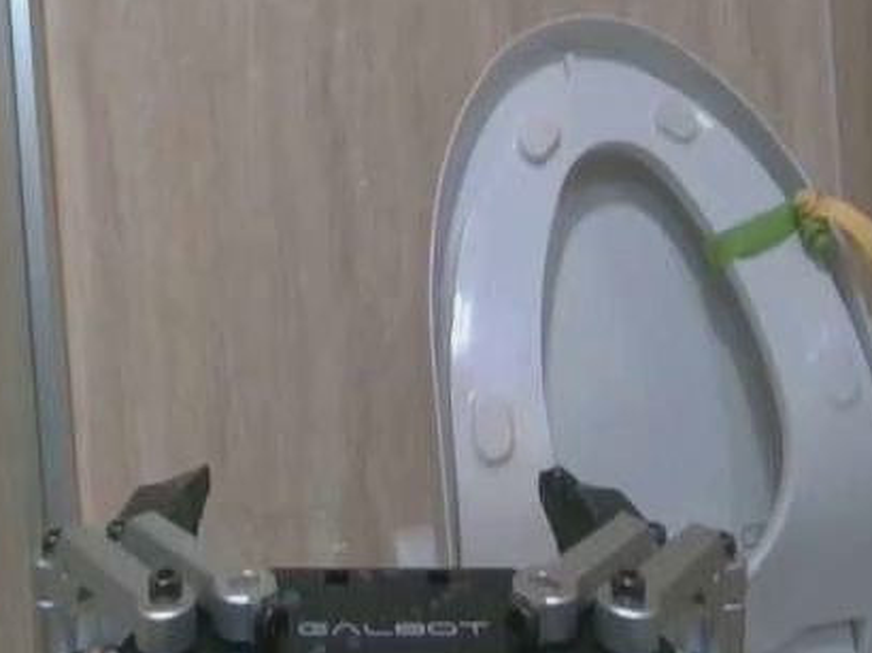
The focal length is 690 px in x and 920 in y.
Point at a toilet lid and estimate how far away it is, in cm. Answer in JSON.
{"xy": [690, 386], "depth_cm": 63.4}
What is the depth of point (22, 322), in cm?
82.4
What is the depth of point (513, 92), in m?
0.687
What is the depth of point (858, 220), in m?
0.579
